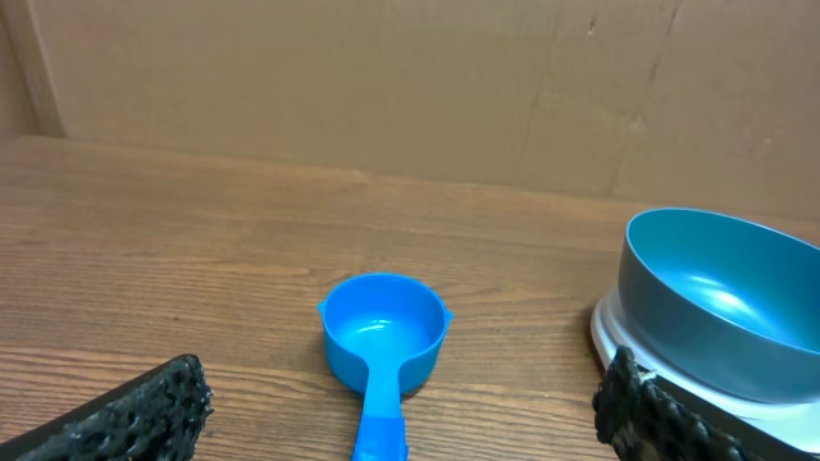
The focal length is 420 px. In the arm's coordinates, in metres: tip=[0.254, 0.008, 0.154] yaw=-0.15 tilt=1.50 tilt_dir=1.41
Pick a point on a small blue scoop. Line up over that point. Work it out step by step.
Small blue scoop: at (386, 315)
Going straight down, the gripper lands: below the picture
Offset right in the picture ≈ -0.002 m
Offset up in the picture ≈ 0.189 m
Picture right, in the arm's axes = (cos(yaw), sin(yaw)) = (cos(-0.15), sin(-0.15)) = (0.989, -0.149)
Picture up, in the arm's axes = (-sin(yaw), cos(yaw)) = (0.149, 0.989)
Move = offset right × picture right + offset up × picture up = -0.002 × (0.989, -0.149) + 0.189 × (0.149, 0.989) = (0.026, 0.187) m
Target = tip + move = (0.254, 0.008) + (0.026, 0.187) = (0.280, 0.195) m
Distance to move = √(0.026² + 0.187²) = 0.189 m
Lined up to begin with (within 0.02 m)? 0.189 ≥ 0.02, so no
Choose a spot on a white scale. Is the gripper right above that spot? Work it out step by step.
White scale: at (787, 421)
Going straight down, the gripper lands: below the picture
Offset right in the picture ≈ 0.263 m
Offset up in the picture ≈ 0.106 m
Picture right, in the arm's axes = (cos(yaw), sin(yaw)) = (cos(-0.15), sin(-0.15)) = (0.989, -0.149)
Picture up, in the arm's axes = (-sin(yaw), cos(yaw)) = (0.149, 0.989)
Move = offset right × picture right + offset up × picture up = 0.263 × (0.989, -0.149) + 0.106 × (0.149, 0.989) = (0.276, 0.066) m
Target = tip + move = (0.254, 0.008) + (0.276, 0.066) = (0.530, 0.074) m
Distance to move = √(0.276² + 0.066²) = 0.284 m
Lined up (within 0.02 m)? 0.284 ≥ 0.02, so no
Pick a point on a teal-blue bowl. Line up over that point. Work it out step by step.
Teal-blue bowl: at (719, 275)
Going straight down, the gripper lands: below the picture
Offset right in the picture ≈ 0.280 m
Offset up in the picture ≈ 0.224 m
Picture right, in the arm's axes = (cos(yaw), sin(yaw)) = (cos(-0.15), sin(-0.15)) = (0.989, -0.149)
Picture up, in the arm's axes = (-sin(yaw), cos(yaw)) = (0.149, 0.989)
Move = offset right × picture right + offset up × picture up = 0.280 × (0.989, -0.149) + 0.224 × (0.149, 0.989) = (0.310, 0.180) m
Target = tip + move = (0.254, 0.008) + (0.310, 0.180) = (0.564, 0.188) m
Distance to move = √(0.310² + 0.180²) = 0.358 m
Lined up to begin with (within 0.02 m)? 0.358 ≥ 0.02, so no
